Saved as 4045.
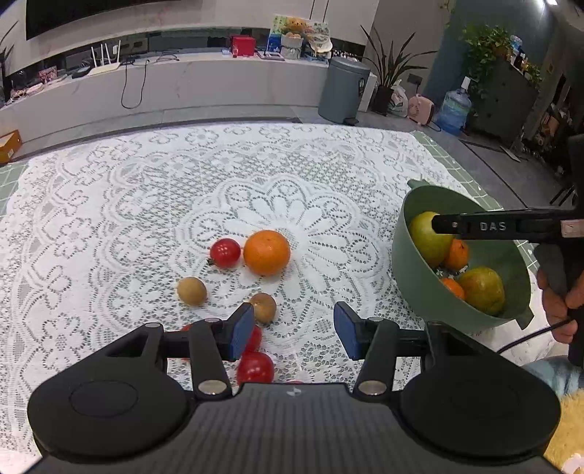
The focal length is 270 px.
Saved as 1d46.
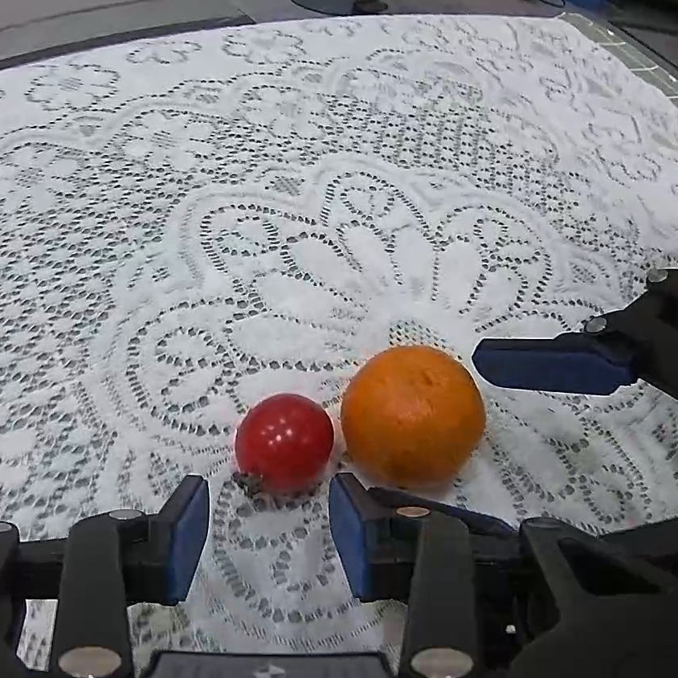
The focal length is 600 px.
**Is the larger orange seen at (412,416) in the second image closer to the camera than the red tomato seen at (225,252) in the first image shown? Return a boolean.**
true

